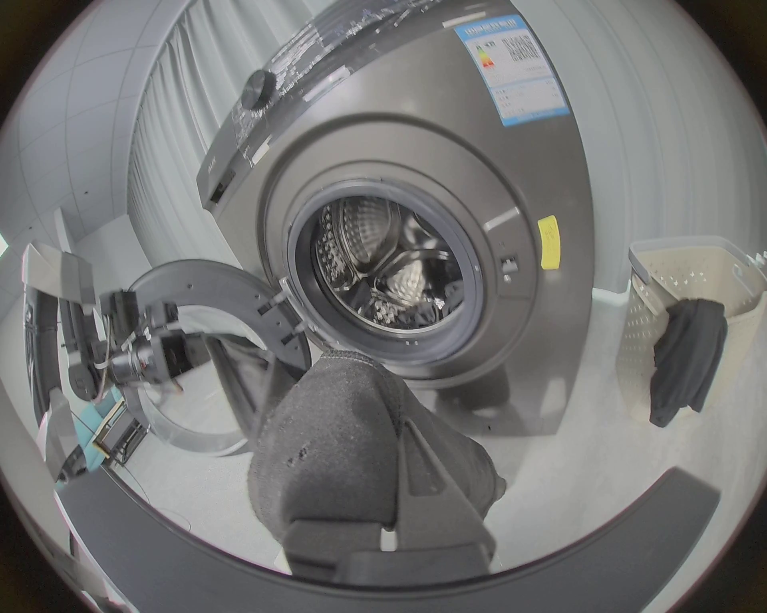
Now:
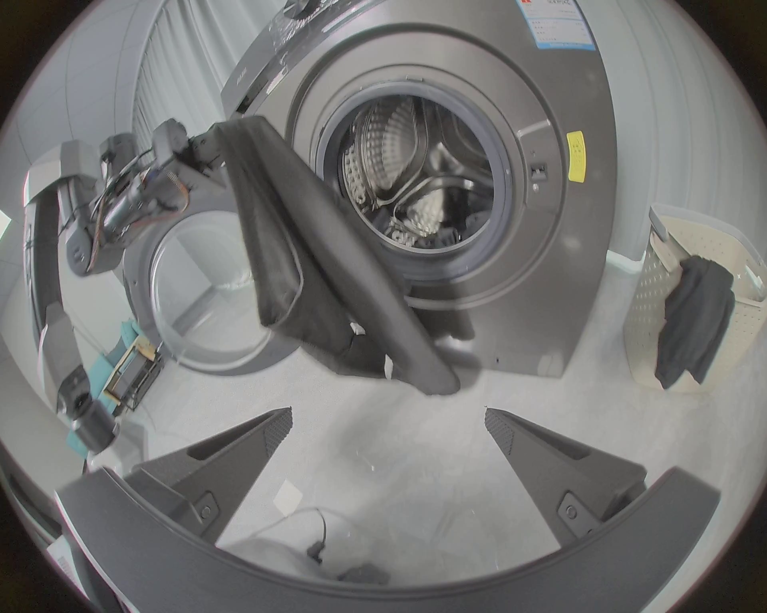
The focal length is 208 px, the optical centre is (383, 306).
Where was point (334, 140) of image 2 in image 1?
[304, 236]
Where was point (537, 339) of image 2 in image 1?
[526, 407]
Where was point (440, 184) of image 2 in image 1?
[416, 256]
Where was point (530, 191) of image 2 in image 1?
[501, 283]
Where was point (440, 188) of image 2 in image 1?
[417, 260]
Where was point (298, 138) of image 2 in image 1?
[270, 232]
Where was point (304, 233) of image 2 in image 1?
moved
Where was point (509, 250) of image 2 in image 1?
[486, 335]
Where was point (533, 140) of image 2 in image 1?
[502, 232]
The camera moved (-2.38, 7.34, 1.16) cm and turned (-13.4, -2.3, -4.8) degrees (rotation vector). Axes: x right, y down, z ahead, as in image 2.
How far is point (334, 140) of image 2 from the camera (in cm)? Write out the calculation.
In image 1: (304, 236)
Lens distortion: too large to triangulate
Depth by eye ≈ 28.1 cm
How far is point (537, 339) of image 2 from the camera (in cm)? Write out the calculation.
In image 1: (526, 407)
Lens distortion: too large to triangulate
Depth by eye ≈ 34.6 cm
